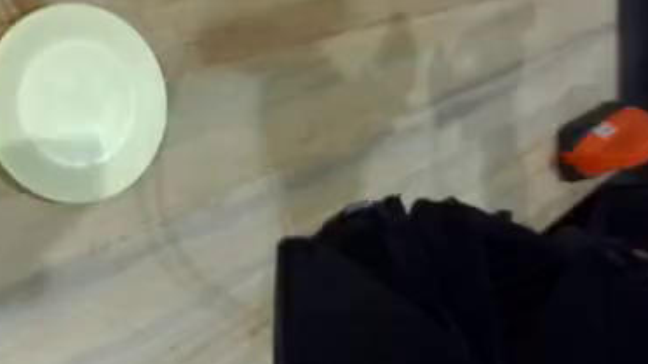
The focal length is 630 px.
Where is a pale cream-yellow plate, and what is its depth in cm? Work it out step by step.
Pixel: (74, 103)
Edges: (72, 4), (72, 202)
Span in pixels = 202 - 4 = 198 px
Physical span: about 11.5 cm
Depth = focal length * physical span / span in pixels = 630 * 11.5 / 198 = 36.6 cm
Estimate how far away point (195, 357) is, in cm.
45.0
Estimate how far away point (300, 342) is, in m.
0.13
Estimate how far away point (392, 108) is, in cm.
59.1
